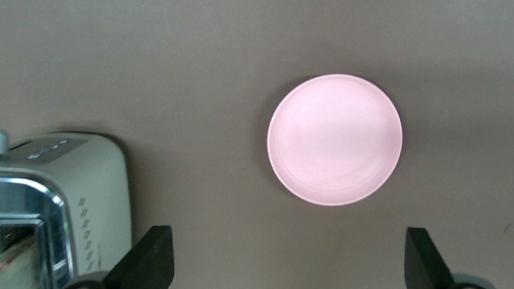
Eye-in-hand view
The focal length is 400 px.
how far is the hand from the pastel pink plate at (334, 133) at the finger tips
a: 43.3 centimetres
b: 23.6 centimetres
a
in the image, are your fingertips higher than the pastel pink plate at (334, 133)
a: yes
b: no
b
